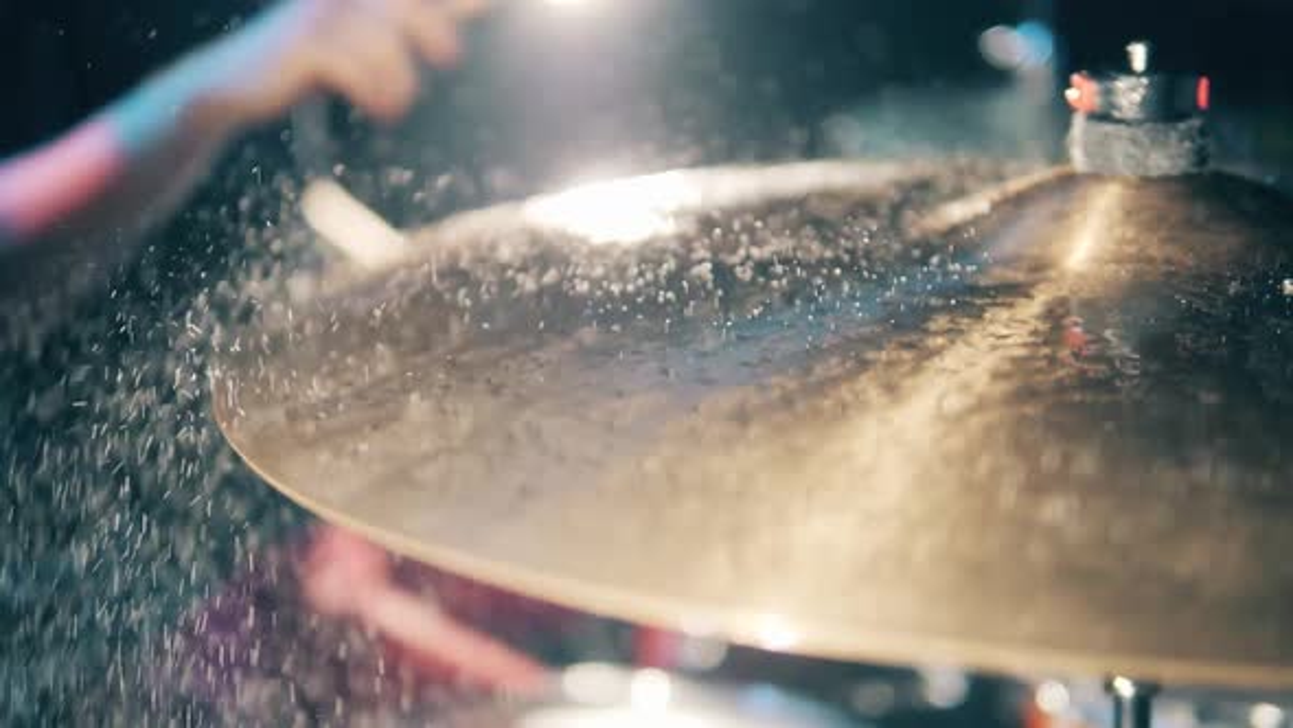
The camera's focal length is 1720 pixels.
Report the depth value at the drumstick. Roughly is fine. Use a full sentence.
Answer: From the lens, the drumstick is about 83cm away.
